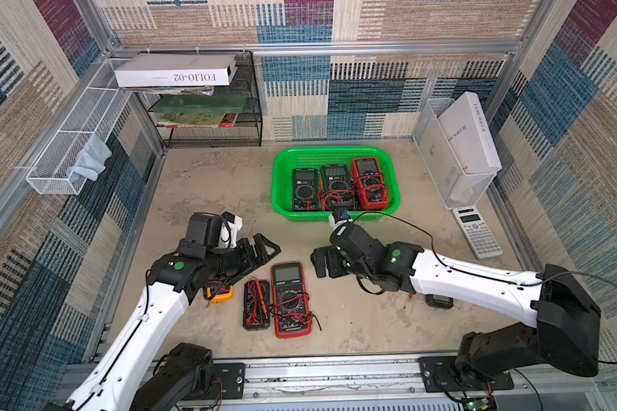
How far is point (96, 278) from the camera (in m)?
0.885
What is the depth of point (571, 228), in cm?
82.4
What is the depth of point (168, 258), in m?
0.561
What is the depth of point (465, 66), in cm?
104.0
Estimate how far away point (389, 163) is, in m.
1.039
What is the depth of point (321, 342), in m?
0.807
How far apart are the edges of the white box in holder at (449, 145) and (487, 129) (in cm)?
11.7
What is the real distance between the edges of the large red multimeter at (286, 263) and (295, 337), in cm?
18.6
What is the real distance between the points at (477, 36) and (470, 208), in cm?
52.0
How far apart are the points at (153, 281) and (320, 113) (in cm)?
82.2
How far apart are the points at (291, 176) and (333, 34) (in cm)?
45.7
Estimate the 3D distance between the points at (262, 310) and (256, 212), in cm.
32.5
